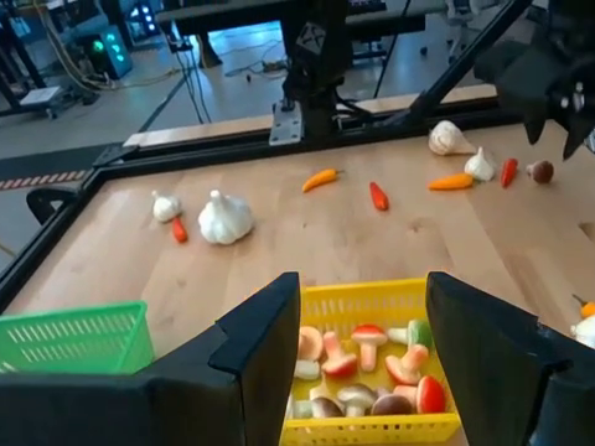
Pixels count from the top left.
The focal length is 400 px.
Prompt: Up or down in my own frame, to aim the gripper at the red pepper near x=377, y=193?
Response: For pointing at the red pepper near x=377, y=193, the required vertical shift in the tool frame is down.

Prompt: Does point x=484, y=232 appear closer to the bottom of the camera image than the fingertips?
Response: No.

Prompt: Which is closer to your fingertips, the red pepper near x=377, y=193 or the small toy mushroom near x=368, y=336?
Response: I'd say the small toy mushroom.

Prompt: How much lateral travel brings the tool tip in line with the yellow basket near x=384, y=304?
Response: It comes to 3.4 centimetres to the right.

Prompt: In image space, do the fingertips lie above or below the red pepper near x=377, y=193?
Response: The fingertips appear below the red pepper near x=377, y=193 in the shot.

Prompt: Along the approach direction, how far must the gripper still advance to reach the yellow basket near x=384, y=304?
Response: I'd say 18.6 centimetres.

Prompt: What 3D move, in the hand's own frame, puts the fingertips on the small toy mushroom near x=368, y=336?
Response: Shift 2.0 centimetres to the right, 13.4 centimetres down and 17.2 centimetres forward.

